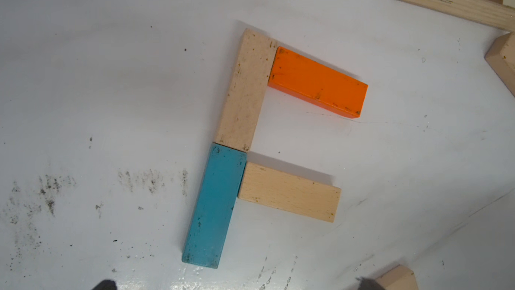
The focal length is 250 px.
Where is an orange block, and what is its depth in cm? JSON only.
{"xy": [300, 77], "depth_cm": 20.9}
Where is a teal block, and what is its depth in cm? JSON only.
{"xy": [225, 161], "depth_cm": 19.7}
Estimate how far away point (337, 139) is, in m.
0.233
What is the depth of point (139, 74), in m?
0.195
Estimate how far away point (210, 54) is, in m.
0.206
